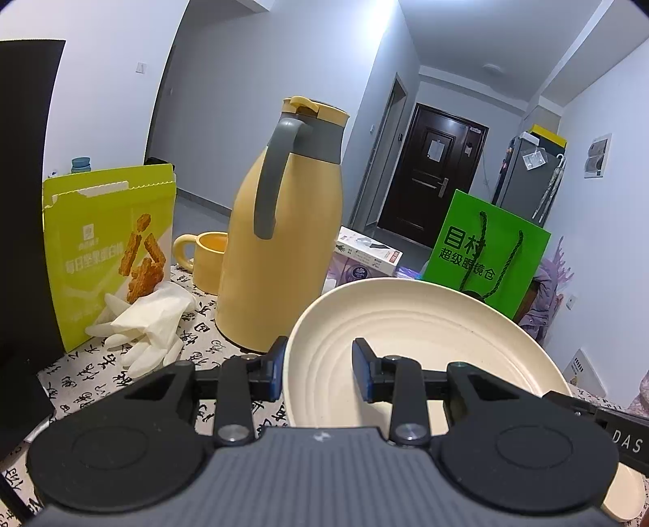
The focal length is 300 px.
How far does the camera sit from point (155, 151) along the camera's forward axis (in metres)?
3.489

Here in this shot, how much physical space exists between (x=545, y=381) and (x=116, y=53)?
2682mm

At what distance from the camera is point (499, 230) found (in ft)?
1.340

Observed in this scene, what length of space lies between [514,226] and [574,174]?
2516mm

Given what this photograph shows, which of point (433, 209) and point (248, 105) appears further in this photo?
point (433, 209)

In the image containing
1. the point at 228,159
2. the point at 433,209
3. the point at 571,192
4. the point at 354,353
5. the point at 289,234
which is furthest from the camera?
the point at 433,209

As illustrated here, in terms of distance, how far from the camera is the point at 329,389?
145mm

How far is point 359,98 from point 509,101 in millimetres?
2774

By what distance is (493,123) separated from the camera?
3717 mm

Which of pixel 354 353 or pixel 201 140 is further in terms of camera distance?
pixel 201 140

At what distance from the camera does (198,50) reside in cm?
285.8

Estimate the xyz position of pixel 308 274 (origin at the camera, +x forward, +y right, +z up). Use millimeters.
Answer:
(365, -17, -5)

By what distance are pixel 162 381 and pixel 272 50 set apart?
3422 millimetres

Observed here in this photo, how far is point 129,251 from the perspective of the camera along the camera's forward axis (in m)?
0.330

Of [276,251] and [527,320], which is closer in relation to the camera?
[276,251]

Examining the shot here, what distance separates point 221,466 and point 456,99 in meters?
5.112

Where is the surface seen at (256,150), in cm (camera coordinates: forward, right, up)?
(289.9, -67.5, 122.5)

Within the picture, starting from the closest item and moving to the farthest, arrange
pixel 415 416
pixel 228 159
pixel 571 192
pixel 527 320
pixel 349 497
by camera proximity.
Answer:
1. pixel 349 497
2. pixel 415 416
3. pixel 527 320
4. pixel 571 192
5. pixel 228 159

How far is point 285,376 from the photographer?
118 millimetres

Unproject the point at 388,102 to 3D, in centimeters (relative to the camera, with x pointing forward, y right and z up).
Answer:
(321.6, 80.0, 202.4)

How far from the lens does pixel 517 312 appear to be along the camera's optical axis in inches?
40.05

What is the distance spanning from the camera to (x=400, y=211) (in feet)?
15.474

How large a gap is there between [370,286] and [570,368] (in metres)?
1.673
